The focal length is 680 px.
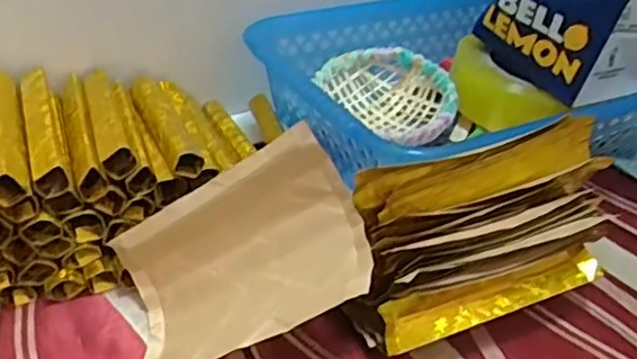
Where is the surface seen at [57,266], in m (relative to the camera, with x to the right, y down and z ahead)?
(-0.163, 0.054, 0.431)

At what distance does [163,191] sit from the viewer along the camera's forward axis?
17.85 inches

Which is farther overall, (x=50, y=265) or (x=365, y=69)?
(x=365, y=69)

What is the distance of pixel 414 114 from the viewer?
58.9 cm

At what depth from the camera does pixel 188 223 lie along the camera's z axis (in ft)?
1.355

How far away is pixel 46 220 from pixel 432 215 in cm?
22.9

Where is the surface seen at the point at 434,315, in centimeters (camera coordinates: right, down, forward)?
(6.5, 7.6, 38.3)

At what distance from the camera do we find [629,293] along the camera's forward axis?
1.451 ft

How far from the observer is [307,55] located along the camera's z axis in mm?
590

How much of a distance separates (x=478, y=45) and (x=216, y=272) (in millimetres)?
314

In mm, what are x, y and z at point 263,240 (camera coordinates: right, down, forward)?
(-32, 35, 401)

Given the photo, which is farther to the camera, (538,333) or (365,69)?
(365,69)

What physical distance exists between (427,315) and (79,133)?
244mm

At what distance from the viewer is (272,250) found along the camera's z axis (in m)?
0.401

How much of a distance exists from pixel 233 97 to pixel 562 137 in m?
0.372

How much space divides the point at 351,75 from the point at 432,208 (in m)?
0.226

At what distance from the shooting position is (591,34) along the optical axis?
49.9 centimetres

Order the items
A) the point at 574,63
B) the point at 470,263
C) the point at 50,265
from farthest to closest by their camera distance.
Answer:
the point at 574,63
the point at 50,265
the point at 470,263

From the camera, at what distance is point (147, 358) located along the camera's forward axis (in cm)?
40.0

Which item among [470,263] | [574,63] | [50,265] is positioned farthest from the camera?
[574,63]

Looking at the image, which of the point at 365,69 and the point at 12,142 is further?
the point at 365,69

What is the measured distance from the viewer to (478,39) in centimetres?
59.3

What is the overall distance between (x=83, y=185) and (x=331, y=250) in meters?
0.158
